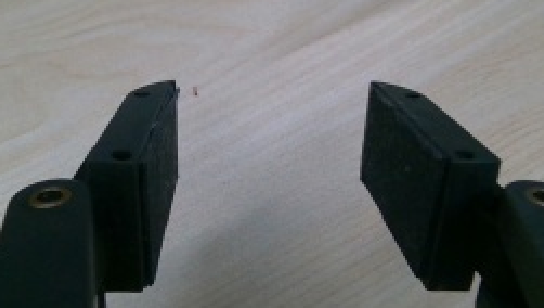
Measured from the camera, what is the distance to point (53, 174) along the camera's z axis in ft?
0.445

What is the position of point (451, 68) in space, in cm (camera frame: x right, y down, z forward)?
(6.1, -2.9, 16.1)

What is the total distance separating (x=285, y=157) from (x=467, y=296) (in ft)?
0.199

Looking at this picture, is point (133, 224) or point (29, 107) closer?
point (133, 224)

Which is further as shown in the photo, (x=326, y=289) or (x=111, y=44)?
(x=111, y=44)

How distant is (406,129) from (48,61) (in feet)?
0.403

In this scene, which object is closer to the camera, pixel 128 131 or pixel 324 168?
pixel 128 131

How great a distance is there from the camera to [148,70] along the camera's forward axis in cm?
15.4

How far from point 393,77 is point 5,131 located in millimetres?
126

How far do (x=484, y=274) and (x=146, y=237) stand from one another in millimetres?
56

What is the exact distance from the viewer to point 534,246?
64 millimetres

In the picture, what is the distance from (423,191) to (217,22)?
0.107 m

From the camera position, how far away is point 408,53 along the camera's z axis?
163 millimetres

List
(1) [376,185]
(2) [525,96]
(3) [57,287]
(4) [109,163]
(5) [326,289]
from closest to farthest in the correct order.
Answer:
(3) [57,287] < (4) [109,163] < (1) [376,185] < (5) [326,289] < (2) [525,96]

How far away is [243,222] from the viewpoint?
133 millimetres

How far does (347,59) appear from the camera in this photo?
0.160m

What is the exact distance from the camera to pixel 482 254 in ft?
0.265

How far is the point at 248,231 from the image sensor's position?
0.132 m

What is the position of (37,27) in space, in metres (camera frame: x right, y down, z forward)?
(-0.084, -0.045, 0.160)

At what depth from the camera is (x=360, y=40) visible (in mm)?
165

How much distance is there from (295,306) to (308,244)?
0.017 meters

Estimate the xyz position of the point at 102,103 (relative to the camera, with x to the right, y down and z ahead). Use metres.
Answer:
(-0.054, -0.016, 0.148)

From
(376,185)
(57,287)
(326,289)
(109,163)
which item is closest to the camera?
(57,287)
